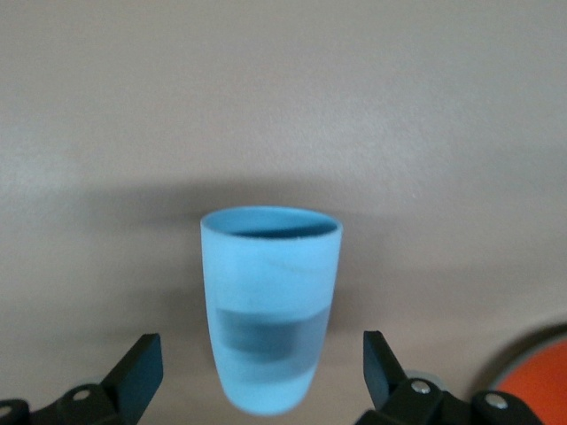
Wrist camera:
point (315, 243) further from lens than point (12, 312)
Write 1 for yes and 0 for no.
0
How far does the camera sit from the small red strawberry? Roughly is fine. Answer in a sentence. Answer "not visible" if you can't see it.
not visible
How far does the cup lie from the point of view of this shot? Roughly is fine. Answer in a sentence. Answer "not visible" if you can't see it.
The cup appears at a camera distance of 166 millimeters.
